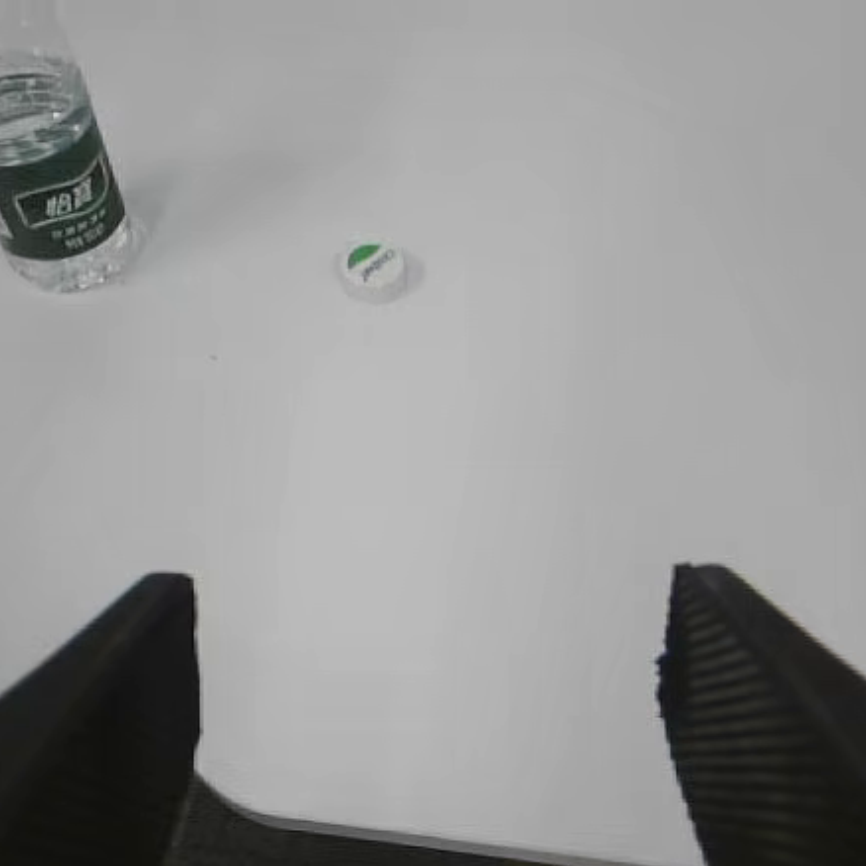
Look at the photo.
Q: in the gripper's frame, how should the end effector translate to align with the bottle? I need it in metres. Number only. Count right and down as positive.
[-0.159, -0.044]
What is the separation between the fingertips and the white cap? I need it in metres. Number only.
0.351
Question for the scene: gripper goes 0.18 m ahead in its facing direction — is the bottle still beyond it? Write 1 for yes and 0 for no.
1
